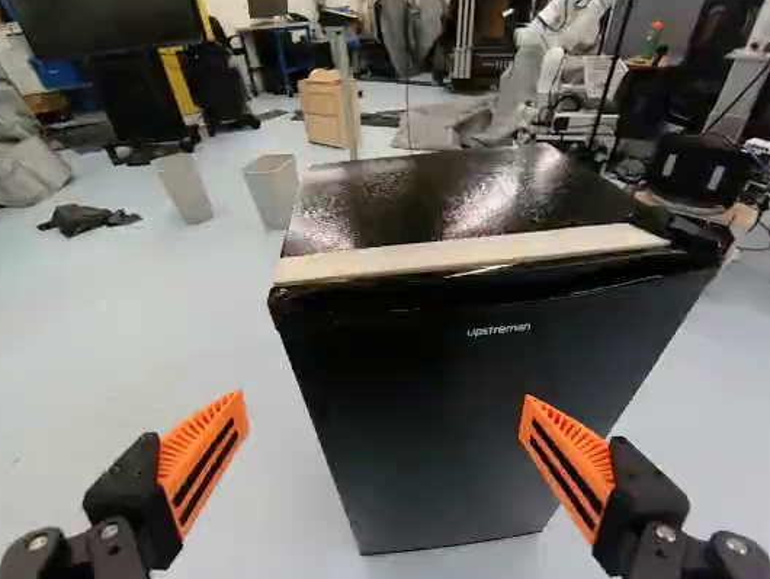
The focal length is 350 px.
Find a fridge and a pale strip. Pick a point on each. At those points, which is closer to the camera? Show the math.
Fridge: at (474, 384), depth ≈ 43.6 cm
Pale strip: at (474, 252), depth ≈ 37.7 cm
Compare the depths: 37.7 < 43.6
Closer: pale strip
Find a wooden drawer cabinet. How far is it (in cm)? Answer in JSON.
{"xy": [330, 114], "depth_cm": 311.1}
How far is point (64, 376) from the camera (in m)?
1.312
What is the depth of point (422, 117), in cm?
407.9
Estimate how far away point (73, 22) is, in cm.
260.1
